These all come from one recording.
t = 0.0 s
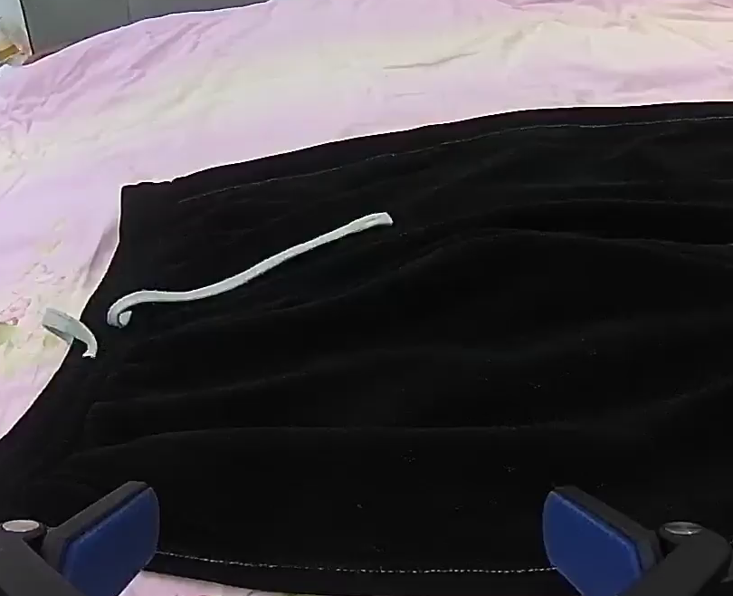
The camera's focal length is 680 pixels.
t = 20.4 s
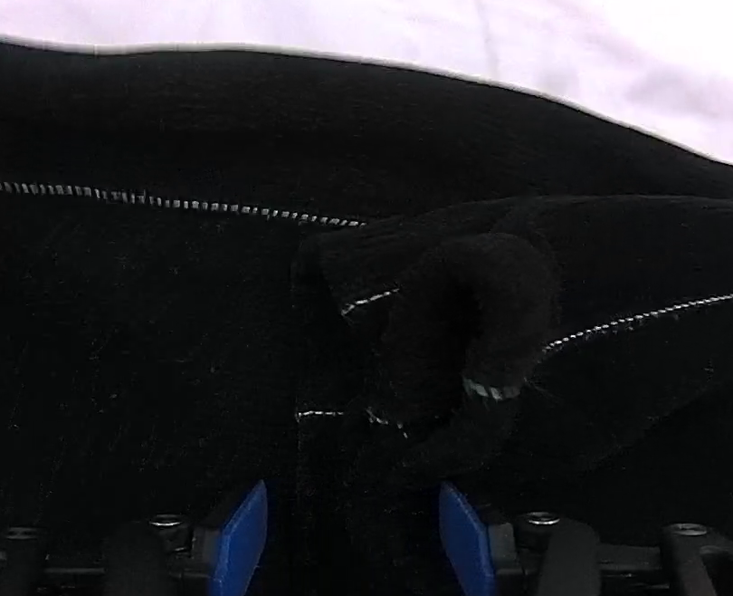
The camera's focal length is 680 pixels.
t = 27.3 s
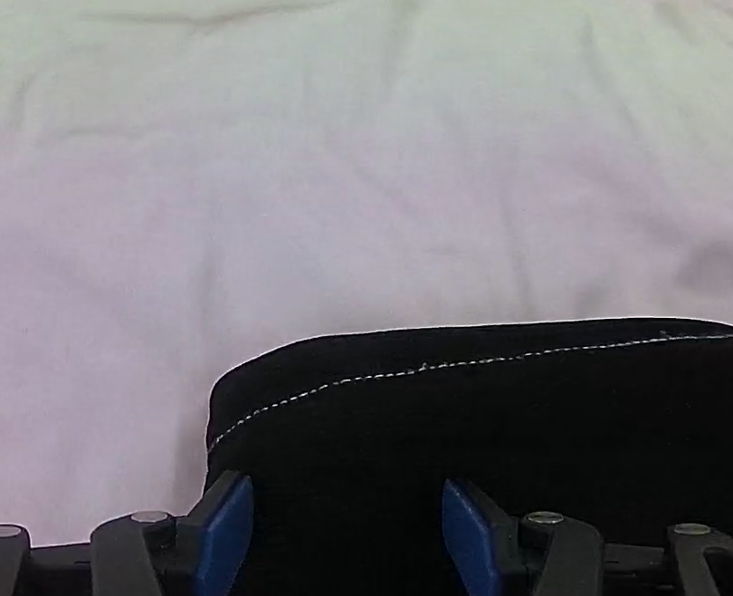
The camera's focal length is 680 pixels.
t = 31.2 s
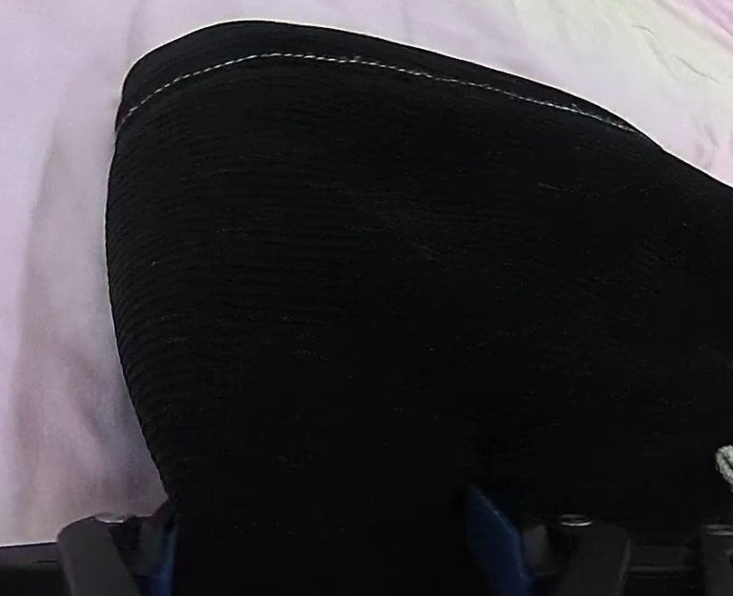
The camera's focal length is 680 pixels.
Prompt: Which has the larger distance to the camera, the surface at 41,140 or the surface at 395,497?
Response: the surface at 41,140

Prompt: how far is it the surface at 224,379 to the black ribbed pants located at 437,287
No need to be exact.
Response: 51 mm

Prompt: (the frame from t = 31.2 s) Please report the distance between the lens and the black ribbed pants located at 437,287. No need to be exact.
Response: 149 mm

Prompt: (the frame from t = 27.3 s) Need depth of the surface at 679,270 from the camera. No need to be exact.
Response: 270 mm

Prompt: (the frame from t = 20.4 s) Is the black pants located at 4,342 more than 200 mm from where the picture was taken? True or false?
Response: false

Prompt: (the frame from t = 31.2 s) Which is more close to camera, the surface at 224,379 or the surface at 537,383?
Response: the surface at 224,379

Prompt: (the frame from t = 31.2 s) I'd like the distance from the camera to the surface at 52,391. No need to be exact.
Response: 143 mm

